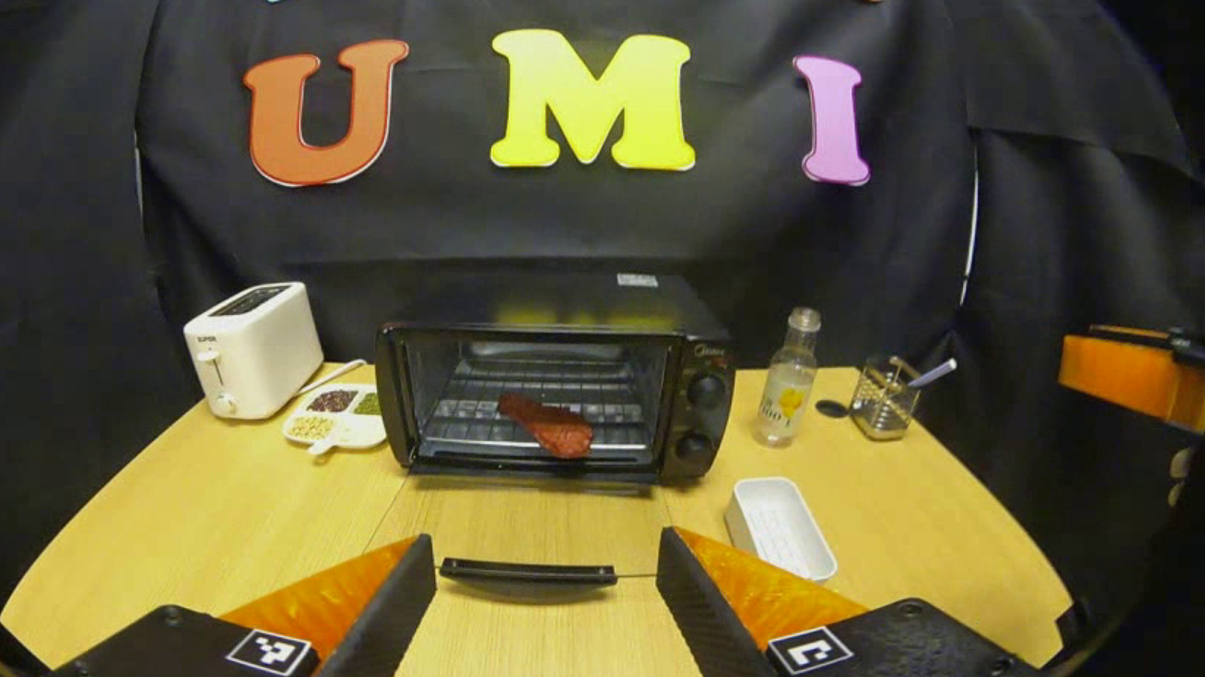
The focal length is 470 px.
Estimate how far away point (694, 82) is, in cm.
64.4
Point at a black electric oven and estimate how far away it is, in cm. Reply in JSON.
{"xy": [598, 343], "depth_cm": 40.3}
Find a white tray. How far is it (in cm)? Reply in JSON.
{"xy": [768, 515], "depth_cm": 40.1}
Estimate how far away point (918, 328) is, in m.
0.793
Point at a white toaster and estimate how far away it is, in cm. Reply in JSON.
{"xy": [254, 346], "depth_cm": 51.4}
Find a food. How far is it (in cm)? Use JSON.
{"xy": [560, 427], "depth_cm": 46.3}
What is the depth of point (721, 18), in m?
0.593
